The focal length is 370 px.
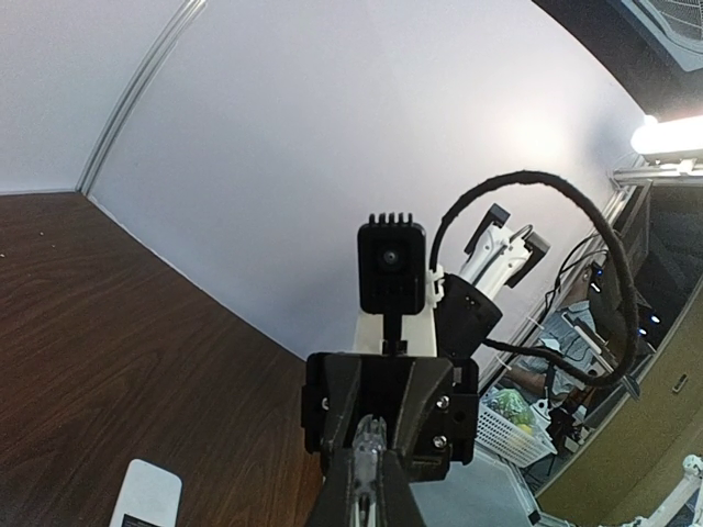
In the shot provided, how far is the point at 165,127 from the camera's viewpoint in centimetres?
67.9

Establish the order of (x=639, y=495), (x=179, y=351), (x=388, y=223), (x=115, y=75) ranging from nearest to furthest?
1. (x=388, y=223)
2. (x=179, y=351)
3. (x=115, y=75)
4. (x=639, y=495)

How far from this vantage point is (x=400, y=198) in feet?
2.339

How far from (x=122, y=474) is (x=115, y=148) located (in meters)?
0.717

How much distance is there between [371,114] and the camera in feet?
2.237

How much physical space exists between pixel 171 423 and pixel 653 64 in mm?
2955

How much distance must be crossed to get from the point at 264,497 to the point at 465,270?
1.130ft

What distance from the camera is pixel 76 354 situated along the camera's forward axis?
13.16 inches

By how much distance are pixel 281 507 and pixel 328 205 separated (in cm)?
53.7

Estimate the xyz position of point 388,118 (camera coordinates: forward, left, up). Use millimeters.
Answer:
(683, -55, 307)

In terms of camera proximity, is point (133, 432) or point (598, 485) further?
point (598, 485)

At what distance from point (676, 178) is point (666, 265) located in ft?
11.272

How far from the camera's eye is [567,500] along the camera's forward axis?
218.0 cm

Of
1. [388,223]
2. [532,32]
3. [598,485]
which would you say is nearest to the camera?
[388,223]

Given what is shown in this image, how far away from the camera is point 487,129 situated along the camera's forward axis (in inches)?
27.02

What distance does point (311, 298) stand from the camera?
0.746m

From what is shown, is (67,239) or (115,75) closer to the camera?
(67,239)

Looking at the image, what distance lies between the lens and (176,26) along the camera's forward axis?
622 millimetres

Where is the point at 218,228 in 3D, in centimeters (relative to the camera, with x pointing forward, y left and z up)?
(71.8, 29.3, 9.2)

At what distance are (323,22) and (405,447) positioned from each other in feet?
2.580

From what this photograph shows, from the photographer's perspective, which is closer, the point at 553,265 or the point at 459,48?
the point at 459,48

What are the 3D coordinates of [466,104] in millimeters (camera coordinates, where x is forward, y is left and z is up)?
(677, -215, 343)

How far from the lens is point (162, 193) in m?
0.703
